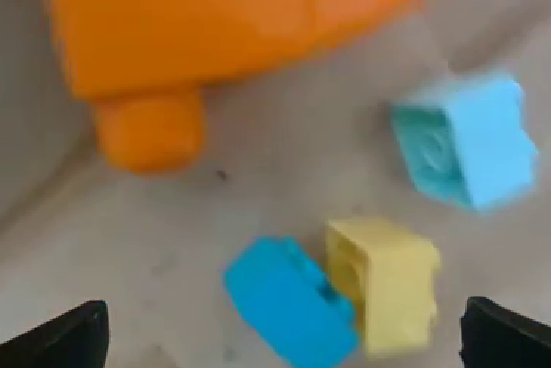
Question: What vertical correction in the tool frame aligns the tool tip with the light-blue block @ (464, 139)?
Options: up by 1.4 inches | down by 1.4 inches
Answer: up by 1.4 inches

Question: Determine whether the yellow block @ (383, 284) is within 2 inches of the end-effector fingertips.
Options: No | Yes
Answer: Yes

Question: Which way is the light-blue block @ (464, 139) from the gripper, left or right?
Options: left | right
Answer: right

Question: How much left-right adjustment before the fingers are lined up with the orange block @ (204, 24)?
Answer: left by 0.7 inches

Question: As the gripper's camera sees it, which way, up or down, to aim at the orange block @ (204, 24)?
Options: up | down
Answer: up

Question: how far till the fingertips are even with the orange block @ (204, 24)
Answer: 0.5 inches

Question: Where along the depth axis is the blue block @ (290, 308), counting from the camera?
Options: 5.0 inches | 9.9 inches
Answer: 5.0 inches

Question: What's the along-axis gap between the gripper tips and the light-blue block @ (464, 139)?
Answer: 1.0 inches

